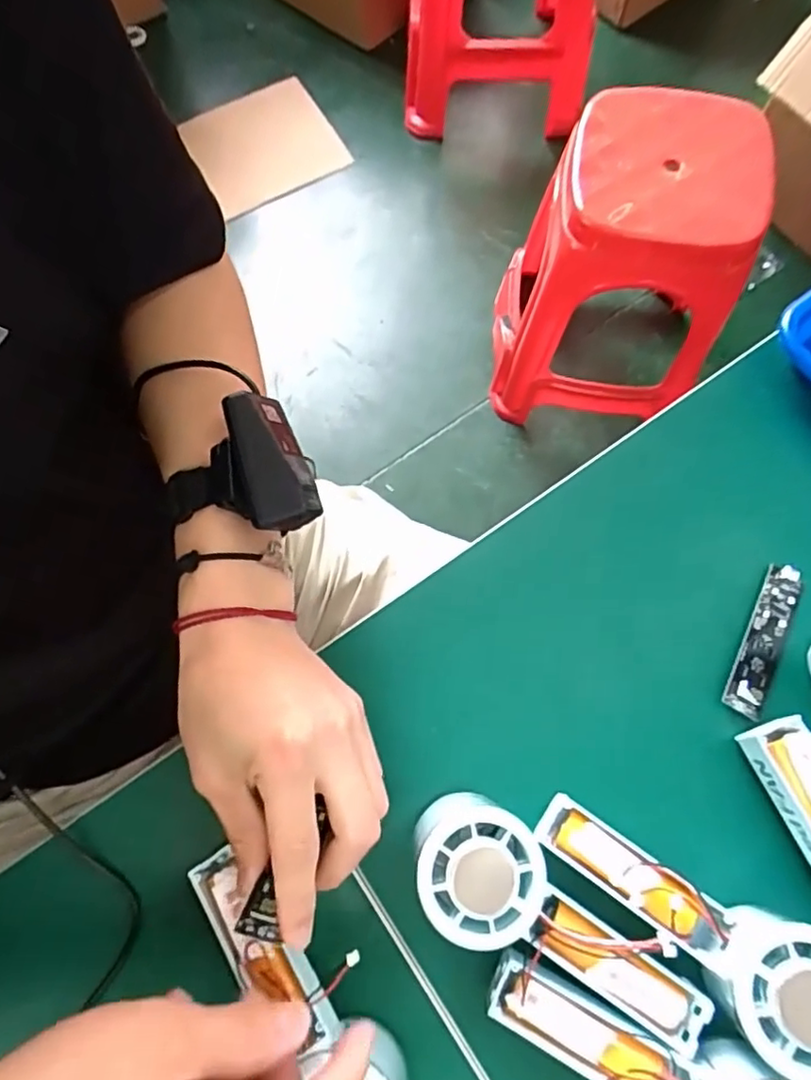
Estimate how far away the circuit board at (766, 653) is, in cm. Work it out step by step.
Endpoints: (791, 566), (738, 714)
True span: about 9.2 cm
Span in pixels = sqrt((791 - 738)^2 + (714 - 566)^2) = 157 px
Focal length: about 620 px
Distance = focal length * true span / span in pixels = 620 * 9.2 / 157 = 36.3 cm
